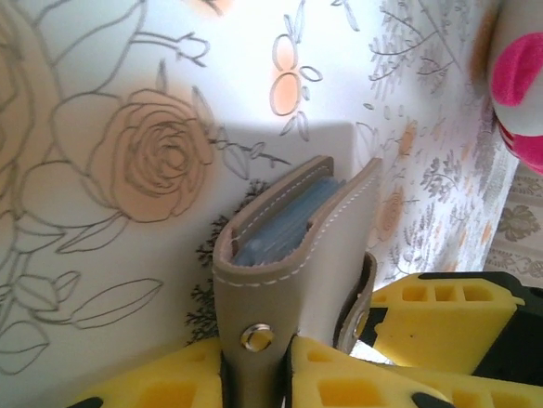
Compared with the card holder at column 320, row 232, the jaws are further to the left in the image.
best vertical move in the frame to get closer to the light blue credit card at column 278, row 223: up
